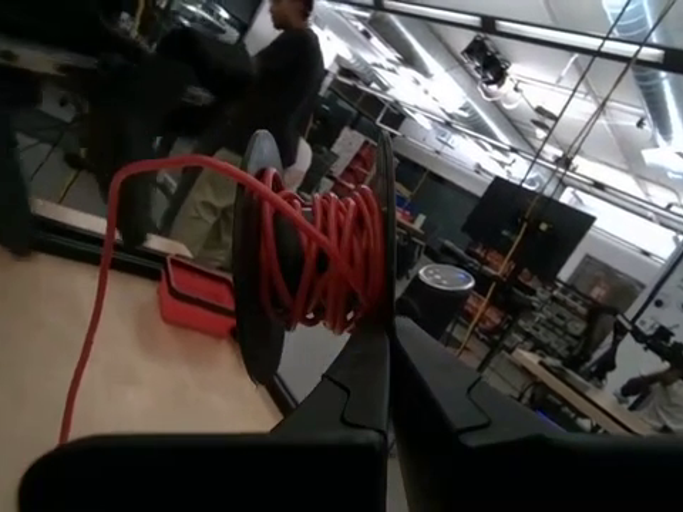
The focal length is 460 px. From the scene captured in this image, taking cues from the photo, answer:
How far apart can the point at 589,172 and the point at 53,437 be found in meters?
5.590

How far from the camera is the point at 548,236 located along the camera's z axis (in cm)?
239.7

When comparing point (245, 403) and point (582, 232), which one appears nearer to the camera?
point (245, 403)

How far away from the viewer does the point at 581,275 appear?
4946 mm

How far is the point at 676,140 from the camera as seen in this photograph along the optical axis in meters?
3.736

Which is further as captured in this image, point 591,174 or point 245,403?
point 591,174

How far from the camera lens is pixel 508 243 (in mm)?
2521

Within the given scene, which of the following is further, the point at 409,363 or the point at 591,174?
the point at 591,174

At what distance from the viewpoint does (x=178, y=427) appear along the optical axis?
1.486 ft

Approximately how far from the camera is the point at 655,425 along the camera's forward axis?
2.246 meters

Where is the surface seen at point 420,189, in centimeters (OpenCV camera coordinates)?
(92.1, -77.0, 539.1)

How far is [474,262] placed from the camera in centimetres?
266.9

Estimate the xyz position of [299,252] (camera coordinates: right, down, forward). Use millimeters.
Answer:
(-11, -1, 118)

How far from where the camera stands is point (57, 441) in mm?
361

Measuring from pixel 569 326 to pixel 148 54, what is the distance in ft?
15.057

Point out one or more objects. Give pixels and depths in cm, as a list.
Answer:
- red coil (326,256): 11.5 cm

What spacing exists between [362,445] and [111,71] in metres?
0.207

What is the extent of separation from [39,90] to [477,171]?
17.646 feet
